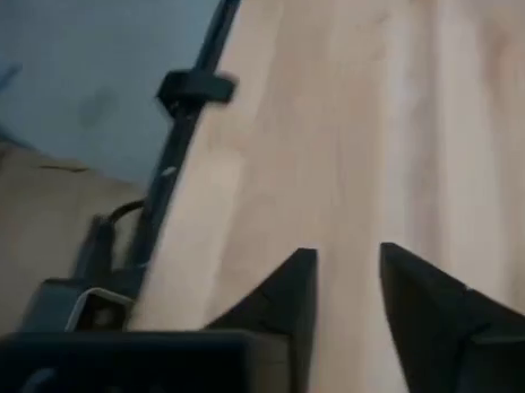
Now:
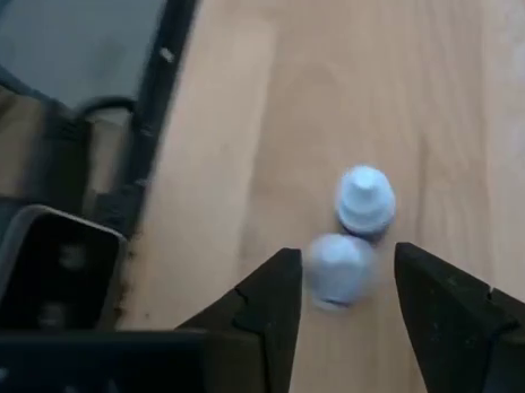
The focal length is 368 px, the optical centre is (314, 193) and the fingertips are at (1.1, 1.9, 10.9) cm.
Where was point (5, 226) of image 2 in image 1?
[74, 302]
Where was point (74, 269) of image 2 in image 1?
[101, 324]
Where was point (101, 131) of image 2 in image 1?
[120, 226]
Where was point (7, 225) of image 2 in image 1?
[75, 301]
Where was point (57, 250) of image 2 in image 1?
[93, 314]
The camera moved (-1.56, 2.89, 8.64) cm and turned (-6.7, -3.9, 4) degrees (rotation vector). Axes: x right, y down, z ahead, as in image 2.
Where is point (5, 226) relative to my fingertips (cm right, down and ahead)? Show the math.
Same point in image 1: (74, 302)
Lens distortion: small
With the camera's turn undone = (74, 302) rotated by (6.7, 3.9, -4) degrees = (120, 268)
Parallax in x = 120 - 5 = 115 px
Pixels from centre = 120 - 314 = -194 px
Depth = (focal length * move right - pixels from centre * move ahead) / parallax = (368 * (-1.56) - (-194) * 8.64) / 115 = (-574.08 - (-1676.16)) / 115 = 1102.08 / 115 = 9.6 cm
Right of the camera = (x - centre x) * depth / focal length = (5 - 314) * 9.6 / 368 = -8.1 cm
Down from the camera = (y - centre y) * depth / focal length = (226 - 193) * 9.6 / 368 = 0.9 cm
Offset = (right, down, depth) - fingertips = (-8.1, 0.9, 9.6) - (1.1, 1.9, 10.9) = (-9.2, -1.0, -1.3) cm
Between the fingers? no
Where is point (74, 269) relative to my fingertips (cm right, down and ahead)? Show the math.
Same point in image 1: (101, 324)
Lens distortion: small
With the camera's turn undone = (101, 324) rotated by (6.7, 3.9, -4) degrees = (147, 286)
Parallax in x = 147 - 74 = 73 px
Pixels from centre = 147 - 314 = -167 px
Depth = (focal length * move right - pixels from centre * move ahead) / parallax = (368 * (-1.56) - (-167) * 8.64) / 73 = (-574.08 - (-1442.88)) / 73 = 868.8 / 73 = 11.9 cm
Right of the camera = (x - centre x) * depth / focal length = (74 - 314) * 11.9 / 368 = -7.8 cm
Down from the camera = (y - centre y) * depth / focal length = (269 - 193) * 11.9 / 368 = 2.5 cm
Offset = (right, down, depth) - fingertips = (-7.8, 2.5, 11.9) - (1.1, 1.9, 10.9) = (-8.9, 0.6, 1.0) cm
Between the fingers? no
